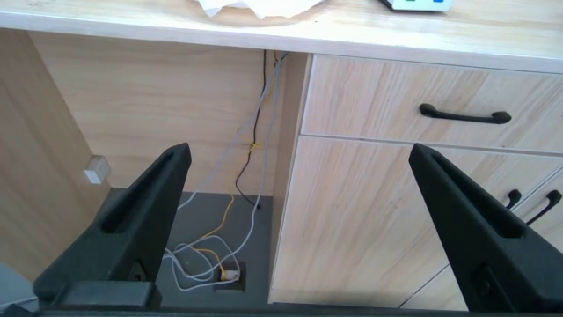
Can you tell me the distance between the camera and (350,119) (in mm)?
421

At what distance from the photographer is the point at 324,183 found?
0.525 m

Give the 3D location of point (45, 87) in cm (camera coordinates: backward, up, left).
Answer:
(-91.1, 24.0, 71.9)

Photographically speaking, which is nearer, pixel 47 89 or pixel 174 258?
pixel 47 89

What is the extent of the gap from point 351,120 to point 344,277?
545 mm

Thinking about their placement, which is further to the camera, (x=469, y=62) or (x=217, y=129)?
(x=217, y=129)

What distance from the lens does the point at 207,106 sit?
0.988m

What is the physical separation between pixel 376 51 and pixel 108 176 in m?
1.254

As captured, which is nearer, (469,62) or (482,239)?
(482,239)

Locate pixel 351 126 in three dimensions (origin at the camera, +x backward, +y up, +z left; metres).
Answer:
(-0.429, 0.056, -0.101)

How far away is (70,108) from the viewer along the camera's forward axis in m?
1.018

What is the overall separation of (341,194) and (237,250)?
2.372 ft

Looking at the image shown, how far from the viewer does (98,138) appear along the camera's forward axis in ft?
3.659

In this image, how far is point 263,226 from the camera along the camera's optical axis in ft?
4.022

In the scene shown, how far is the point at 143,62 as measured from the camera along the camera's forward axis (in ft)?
2.898

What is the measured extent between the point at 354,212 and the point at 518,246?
1.706 feet

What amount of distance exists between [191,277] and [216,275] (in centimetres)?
9.1

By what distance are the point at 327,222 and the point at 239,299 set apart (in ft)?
2.022

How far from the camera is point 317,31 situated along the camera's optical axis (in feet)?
1.160

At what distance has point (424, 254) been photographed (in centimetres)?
70.5

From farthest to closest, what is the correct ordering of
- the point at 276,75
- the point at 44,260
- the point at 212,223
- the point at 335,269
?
the point at 212,223 → the point at 44,260 → the point at 276,75 → the point at 335,269

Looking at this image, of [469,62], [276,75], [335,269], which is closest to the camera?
[469,62]

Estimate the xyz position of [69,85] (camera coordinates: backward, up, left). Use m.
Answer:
(-0.952, 0.256, 0.674)
